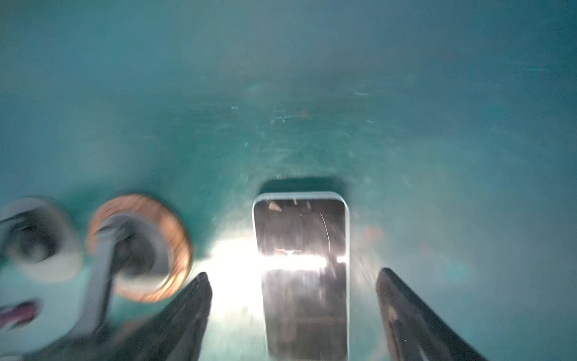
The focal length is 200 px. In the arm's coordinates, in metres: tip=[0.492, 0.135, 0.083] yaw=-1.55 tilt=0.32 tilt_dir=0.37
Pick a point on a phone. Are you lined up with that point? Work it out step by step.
Phone: at (299, 222)
Spot straight below the gripper: (297, 221)
Error right in the image ≈ 0.002 m
Error up in the image ≈ 0.000 m
Image right, in the arm's axes = (cos(yaw), sin(yaw)) = (cos(-1.55), sin(-1.55)) = (0.021, -1.000)
Image up, in the arm's axes = (-sin(yaw), cos(yaw)) = (1.000, 0.021)
Move = error right × image right + error up × image up = 0.002 × (0.021, -1.000) + 0.000 × (1.000, 0.021) = (0.000, -0.002) m
Target = tip + move = (0.492, 0.135) + (0.000, -0.002) = (0.492, 0.133) m
Length of the move = √(0.000² + (-0.002)²) = 0.002 m
Lined up (within 0.02 m)? 0.002 < 0.02, so yes
